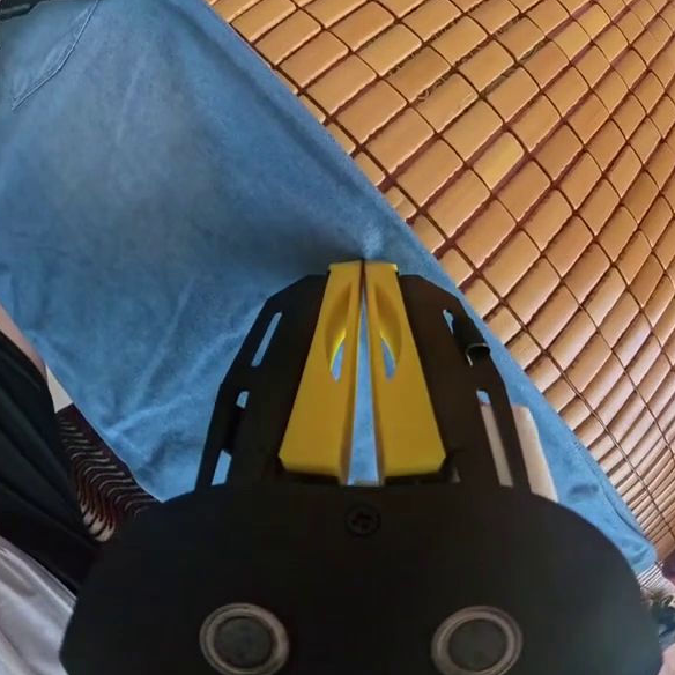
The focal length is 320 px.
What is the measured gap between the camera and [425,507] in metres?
0.05

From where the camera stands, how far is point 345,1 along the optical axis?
0.13 meters

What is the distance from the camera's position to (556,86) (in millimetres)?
141

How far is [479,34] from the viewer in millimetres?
135

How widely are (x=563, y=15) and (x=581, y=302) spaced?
224 millimetres

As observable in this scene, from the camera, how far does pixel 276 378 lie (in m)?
0.08

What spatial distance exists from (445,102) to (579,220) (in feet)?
0.40

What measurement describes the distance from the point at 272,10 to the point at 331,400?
0.763 ft

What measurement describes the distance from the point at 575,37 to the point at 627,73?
58mm

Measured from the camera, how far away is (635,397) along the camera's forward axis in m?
0.21

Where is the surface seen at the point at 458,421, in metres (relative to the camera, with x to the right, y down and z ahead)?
(0.026, 0.019, 0.069)

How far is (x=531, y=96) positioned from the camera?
5.76 inches

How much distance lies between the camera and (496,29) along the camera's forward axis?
0.13m

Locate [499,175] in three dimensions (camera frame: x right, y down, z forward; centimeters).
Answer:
(9.9, -9.6, 16.4)

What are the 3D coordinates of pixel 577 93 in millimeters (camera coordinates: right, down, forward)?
(169, -163, 141)

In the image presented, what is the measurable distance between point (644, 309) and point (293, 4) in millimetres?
347

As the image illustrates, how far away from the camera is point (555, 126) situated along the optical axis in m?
0.15

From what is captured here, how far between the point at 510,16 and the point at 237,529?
0.29m
